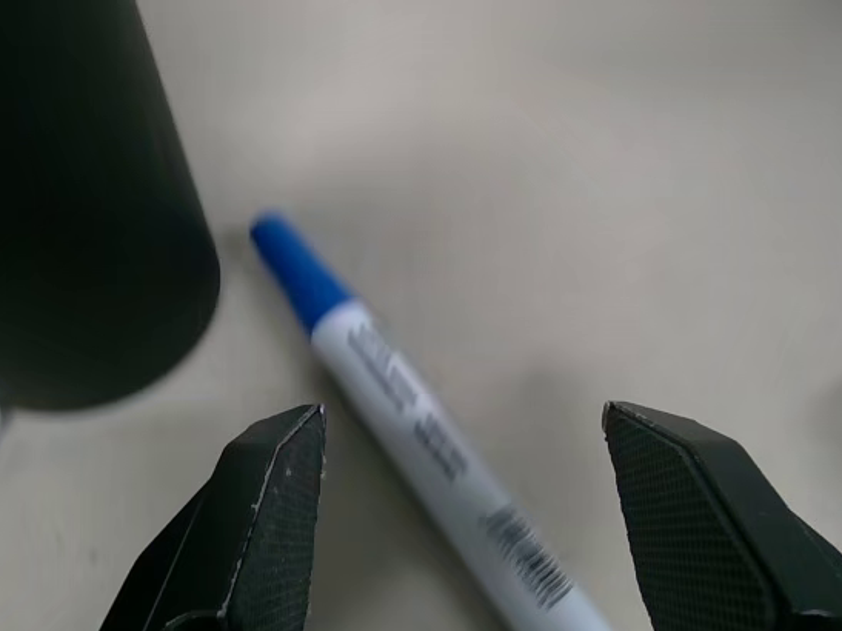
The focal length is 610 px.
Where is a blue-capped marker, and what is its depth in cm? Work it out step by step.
Position in the image: (444, 462)
Edges: (424, 504), (482, 461)
Size in the image = √((482 − 424)² + (504 − 461)²) = 72 px
Physical size ≈ 1.3 cm
Depth = focal length × physical size / size in the image = 610 × 1.3 / 72 = 11.0 cm
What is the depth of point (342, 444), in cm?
12.1
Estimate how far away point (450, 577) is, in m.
0.11
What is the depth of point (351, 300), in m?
0.12
